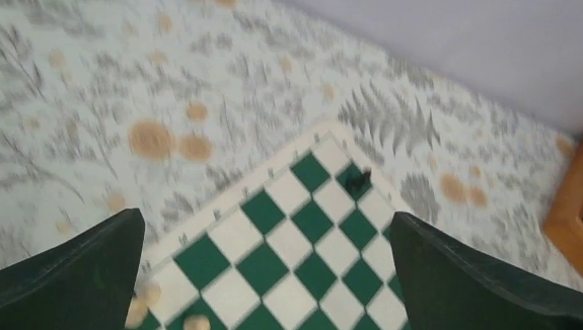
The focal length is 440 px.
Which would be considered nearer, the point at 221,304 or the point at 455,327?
the point at 455,327

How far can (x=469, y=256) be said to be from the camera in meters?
0.103

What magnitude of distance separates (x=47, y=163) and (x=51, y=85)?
0.234 feet

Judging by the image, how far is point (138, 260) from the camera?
142mm

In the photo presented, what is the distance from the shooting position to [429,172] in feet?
1.736

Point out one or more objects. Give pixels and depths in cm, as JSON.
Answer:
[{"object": "board", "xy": [289, 261], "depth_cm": 38.7}]

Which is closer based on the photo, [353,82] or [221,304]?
[221,304]

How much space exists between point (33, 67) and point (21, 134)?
0.209 ft

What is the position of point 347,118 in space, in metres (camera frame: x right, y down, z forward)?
(0.063, -0.053, 0.500)

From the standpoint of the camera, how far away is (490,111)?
648 millimetres

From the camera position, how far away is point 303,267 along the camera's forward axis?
0.391 m

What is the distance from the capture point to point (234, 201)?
1.264ft

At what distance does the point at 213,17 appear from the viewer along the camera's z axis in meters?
0.470

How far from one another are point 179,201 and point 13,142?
13.3cm

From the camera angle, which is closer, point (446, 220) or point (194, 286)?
point (194, 286)

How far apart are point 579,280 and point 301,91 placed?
427 mm

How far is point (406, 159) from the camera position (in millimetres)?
519

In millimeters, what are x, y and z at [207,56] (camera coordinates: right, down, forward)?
(-86, -112, 443)
